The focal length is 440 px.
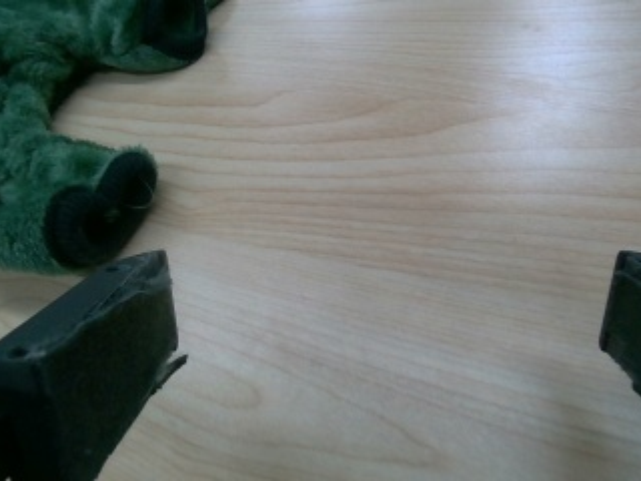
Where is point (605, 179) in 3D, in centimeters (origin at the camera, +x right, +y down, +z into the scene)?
(9.6, -2.0, 13.9)

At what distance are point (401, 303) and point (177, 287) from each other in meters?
0.07

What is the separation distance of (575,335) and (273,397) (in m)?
0.08

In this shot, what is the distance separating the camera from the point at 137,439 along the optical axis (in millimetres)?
119

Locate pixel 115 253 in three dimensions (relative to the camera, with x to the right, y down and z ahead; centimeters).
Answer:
(-7.3, 0.5, 16.1)

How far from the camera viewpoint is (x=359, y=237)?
0.14 metres

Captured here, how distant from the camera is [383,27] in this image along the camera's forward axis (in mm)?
223

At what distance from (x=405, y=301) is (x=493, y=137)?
0.08 metres

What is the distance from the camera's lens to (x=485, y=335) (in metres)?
0.12

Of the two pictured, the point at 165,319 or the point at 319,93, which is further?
the point at 319,93

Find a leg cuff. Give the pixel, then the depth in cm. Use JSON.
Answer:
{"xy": [93, 215], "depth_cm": 15.1}

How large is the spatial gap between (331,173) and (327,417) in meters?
0.09

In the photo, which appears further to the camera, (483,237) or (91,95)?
(91,95)

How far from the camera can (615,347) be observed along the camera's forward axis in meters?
0.08

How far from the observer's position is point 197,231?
0.16m

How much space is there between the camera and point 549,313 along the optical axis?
116mm

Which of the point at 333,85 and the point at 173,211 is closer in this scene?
the point at 173,211

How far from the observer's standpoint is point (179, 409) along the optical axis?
122 mm
